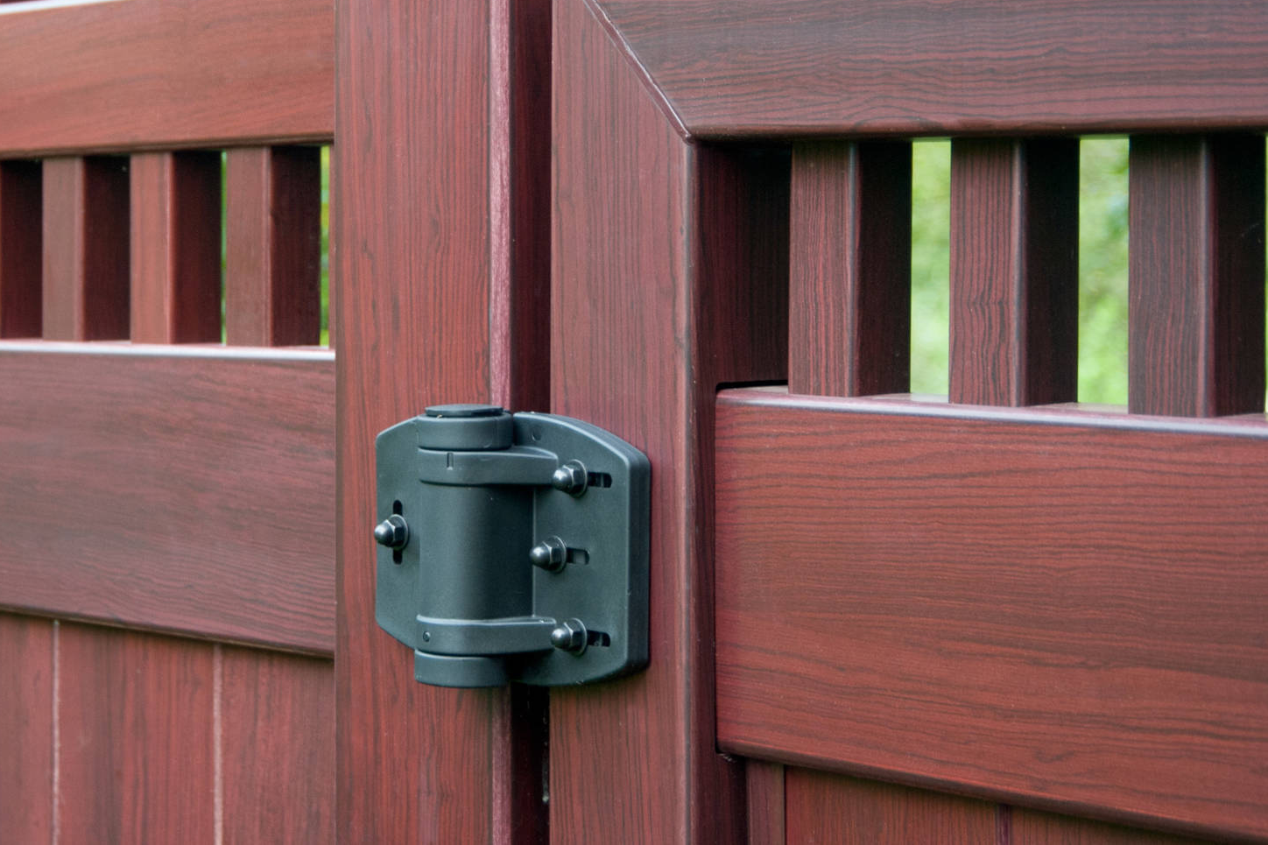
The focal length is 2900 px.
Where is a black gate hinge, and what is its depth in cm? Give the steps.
Pixel: (513, 547)
Opposite edges: (397, 424), (630, 671)
Apparent size = √((630 - 397)² + (671 - 424)²) = 340 px
True size ≈ 14.5 cm
Depth = focal length · true size / apparent size = 2900 · 14.5 / 340 = 123.7 cm
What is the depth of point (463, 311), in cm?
128.8
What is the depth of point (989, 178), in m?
1.174
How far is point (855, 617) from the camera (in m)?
1.181
